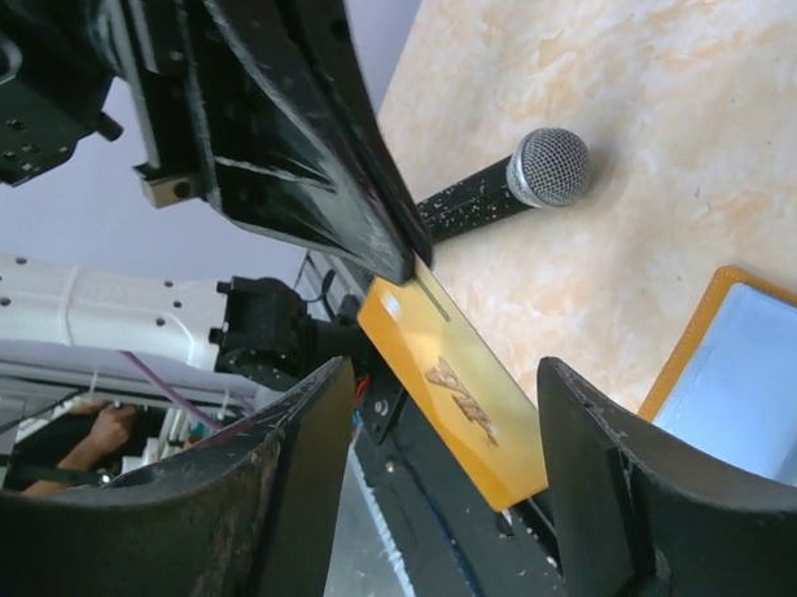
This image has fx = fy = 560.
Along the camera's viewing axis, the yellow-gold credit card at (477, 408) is 17.2cm out.
